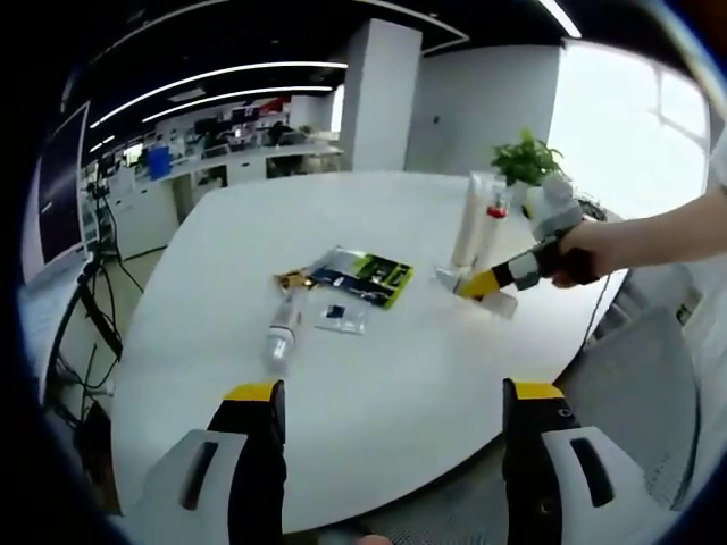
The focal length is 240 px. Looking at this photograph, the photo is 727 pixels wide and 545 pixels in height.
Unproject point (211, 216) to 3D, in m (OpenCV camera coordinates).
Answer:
(-0.532, -0.193, 0.567)

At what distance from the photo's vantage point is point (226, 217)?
21.99 inches

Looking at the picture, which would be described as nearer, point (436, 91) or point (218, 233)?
point (218, 233)

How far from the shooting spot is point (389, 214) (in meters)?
0.643

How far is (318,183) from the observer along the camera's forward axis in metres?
0.890

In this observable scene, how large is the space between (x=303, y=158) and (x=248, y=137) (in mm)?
2112

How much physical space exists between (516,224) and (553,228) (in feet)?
1.926

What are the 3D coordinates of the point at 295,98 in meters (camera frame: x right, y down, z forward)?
(-2.007, -3.986, 3.865)

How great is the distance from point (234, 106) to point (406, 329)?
228.91 inches

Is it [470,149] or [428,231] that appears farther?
[470,149]

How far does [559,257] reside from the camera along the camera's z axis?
8.68 inches

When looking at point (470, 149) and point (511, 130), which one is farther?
point (470, 149)

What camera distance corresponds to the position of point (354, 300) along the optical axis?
33.8 cm

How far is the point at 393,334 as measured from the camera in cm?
29.6

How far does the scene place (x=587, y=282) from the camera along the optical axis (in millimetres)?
220

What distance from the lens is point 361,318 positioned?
0.309 metres

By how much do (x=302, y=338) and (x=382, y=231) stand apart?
33.9cm

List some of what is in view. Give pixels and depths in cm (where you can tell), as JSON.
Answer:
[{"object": "small clear sachet", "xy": [342, 318]}, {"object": "green pouch", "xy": [366, 276], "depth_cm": 38.4}, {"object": "red-capped bottle", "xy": [496, 210], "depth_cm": 35.4}, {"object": "tall white tube", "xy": [471, 221], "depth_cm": 33.9}, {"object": "gold wrapper", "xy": [293, 276], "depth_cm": 36.5}, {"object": "potted plant", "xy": [525, 159], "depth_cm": 82.7}]
